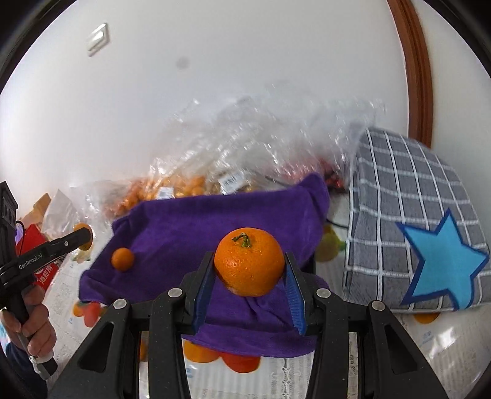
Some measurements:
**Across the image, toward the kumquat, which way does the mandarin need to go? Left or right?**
Left.

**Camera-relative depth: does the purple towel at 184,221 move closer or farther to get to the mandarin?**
Closer.

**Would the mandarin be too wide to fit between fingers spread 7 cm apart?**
No.

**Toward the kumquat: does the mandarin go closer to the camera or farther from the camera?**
Farther.

